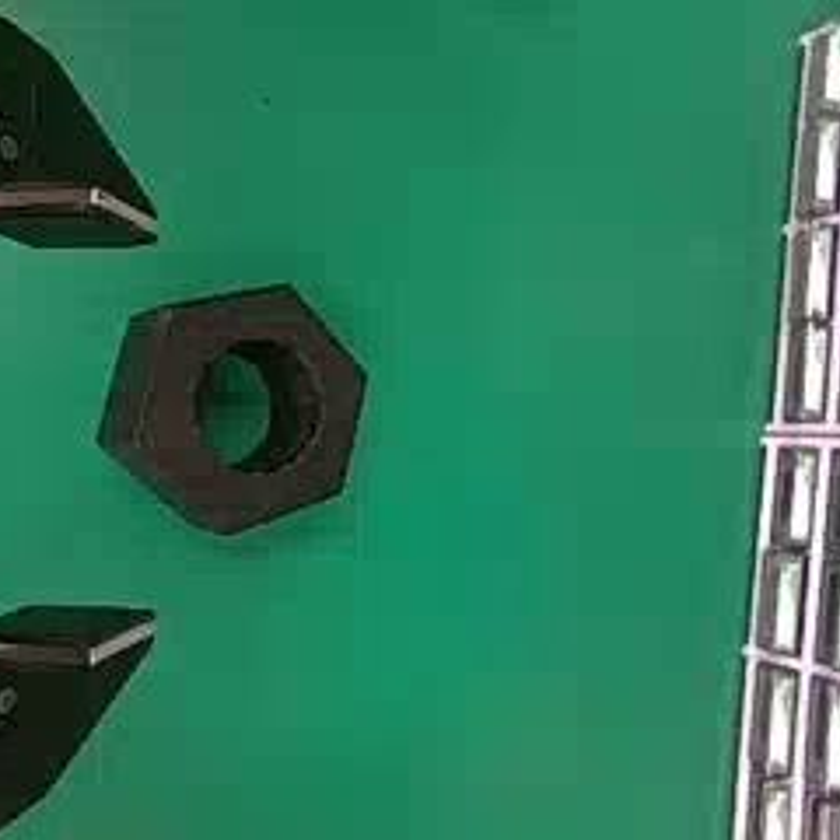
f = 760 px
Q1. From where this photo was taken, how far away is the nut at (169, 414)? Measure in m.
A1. I'd estimate 0.261 metres.

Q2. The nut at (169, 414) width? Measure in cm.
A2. Probably around 9.2 centimetres.

